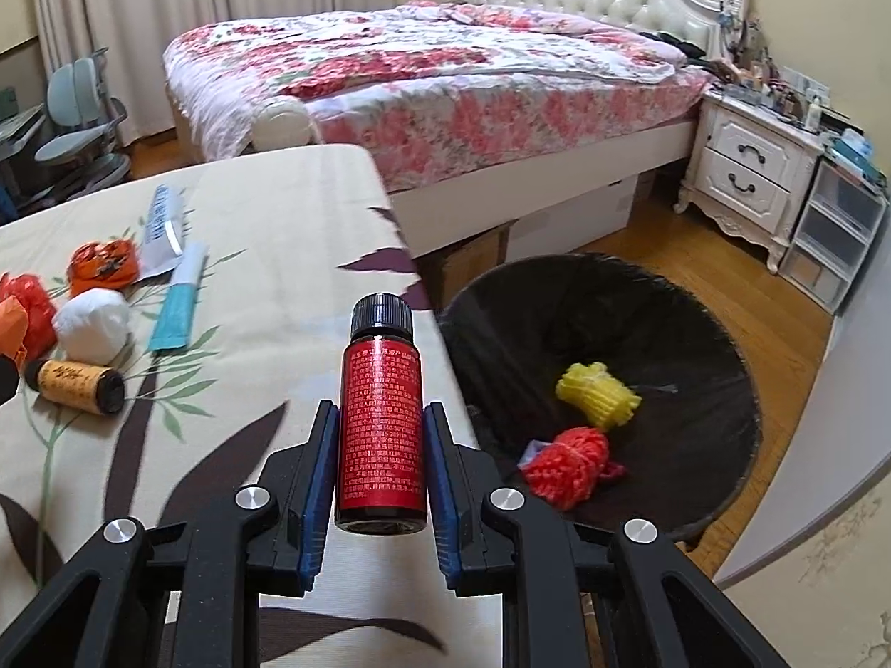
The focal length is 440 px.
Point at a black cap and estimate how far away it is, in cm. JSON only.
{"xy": [381, 316], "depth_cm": 13.5}
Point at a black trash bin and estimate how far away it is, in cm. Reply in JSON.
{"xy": [666, 304], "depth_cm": 35.0}
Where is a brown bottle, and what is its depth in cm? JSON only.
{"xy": [76, 385], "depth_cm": 17.7}
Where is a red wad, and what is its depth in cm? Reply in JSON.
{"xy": [570, 456], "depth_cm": 30.4}
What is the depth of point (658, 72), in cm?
107.5
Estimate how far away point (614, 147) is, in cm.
110.9
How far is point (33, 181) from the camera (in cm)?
209.0
